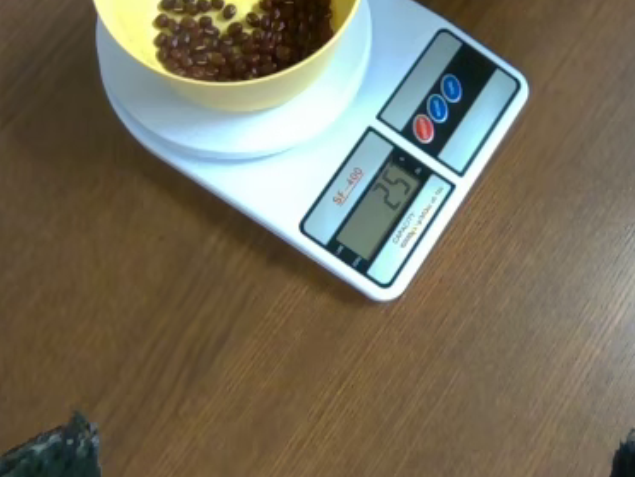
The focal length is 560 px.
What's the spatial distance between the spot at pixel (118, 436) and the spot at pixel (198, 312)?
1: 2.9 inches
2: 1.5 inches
1
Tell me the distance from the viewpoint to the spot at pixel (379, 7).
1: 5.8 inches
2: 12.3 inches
2
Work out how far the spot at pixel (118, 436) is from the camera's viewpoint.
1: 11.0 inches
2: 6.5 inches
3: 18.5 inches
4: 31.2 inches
1
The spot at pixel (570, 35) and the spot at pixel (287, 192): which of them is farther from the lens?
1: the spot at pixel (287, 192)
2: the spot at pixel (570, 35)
2
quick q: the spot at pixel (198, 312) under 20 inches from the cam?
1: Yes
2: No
1
